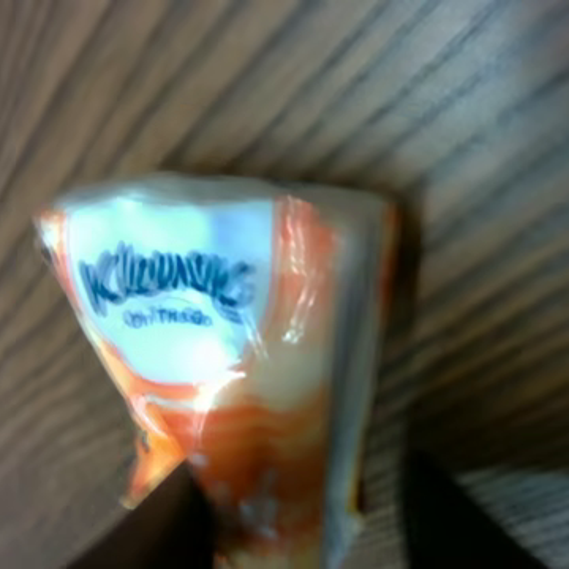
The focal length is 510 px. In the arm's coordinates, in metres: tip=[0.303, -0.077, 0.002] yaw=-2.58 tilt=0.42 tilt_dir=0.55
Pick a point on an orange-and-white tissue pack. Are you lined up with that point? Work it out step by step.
Orange-and-white tissue pack: pixel (222, 271)
Spot straight below the gripper: (313, 470)
Offset right in the image ≈ -0.007 m
Offset up in the image ≈ 0.045 m
Image right, in the arm's axes = (cos(yaw), sin(yaw)) = (cos(-2.58), sin(-2.58)) = (-0.846, -0.533)
Image up, in the arm's axes = (-sin(yaw), cos(yaw)) = (0.533, -0.846)
Move = offset right · image right + offset up · image up = -0.007 · (-0.846, -0.533) + 0.045 · (0.533, -0.846) = (0.030, -0.034) m
Goal = tip + move = (0.303, -0.077) + (0.030, -0.034) = (0.333, -0.111) m
Length of the move = √(0.030² + (-0.034)²) = 0.045 m
Lined up (within 0.02 m)? 0.045 ≥ 0.02, so no
